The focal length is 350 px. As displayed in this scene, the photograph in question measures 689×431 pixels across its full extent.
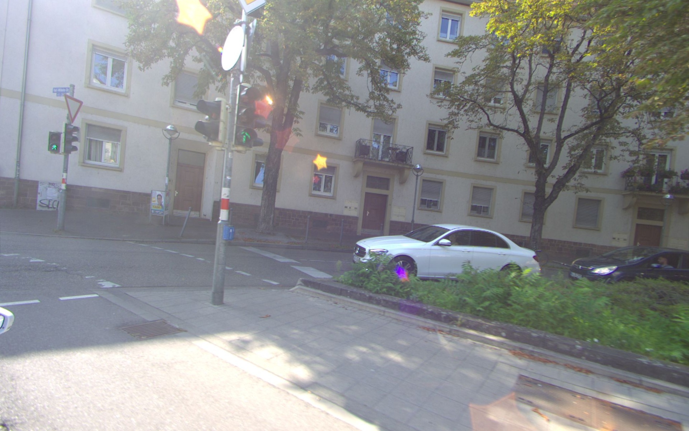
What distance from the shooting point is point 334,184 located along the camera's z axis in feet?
61.9

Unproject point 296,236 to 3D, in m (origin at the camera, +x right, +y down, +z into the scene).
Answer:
(-2.09, 0.48, 15.03)

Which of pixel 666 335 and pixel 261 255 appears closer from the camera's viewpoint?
pixel 666 335

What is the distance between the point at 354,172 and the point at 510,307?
47.1ft

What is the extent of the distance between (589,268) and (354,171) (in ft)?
38.7

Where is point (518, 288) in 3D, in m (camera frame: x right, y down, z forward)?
(2.49, 0.88, 5.13)

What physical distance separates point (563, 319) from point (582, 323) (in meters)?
0.25

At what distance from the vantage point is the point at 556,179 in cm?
2010

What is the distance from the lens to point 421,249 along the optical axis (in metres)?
8.21

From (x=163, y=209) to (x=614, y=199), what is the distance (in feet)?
74.8

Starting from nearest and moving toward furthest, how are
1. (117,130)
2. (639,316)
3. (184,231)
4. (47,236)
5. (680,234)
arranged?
(639,316) → (47,236) → (184,231) → (117,130) → (680,234)

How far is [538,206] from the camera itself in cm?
1692

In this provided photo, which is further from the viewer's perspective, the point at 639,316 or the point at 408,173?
the point at 408,173

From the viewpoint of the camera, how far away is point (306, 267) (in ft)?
28.4

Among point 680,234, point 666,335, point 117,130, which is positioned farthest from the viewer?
point 680,234

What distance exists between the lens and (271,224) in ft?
47.3

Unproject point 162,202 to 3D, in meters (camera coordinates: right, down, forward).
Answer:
(-6.95, -0.82, 13.35)

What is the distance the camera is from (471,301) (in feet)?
16.4

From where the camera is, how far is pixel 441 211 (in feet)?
65.8

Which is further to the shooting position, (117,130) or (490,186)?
(490,186)

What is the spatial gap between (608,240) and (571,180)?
6.02 meters

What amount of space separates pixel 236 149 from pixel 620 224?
2243 centimetres

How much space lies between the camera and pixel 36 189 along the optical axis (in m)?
13.4
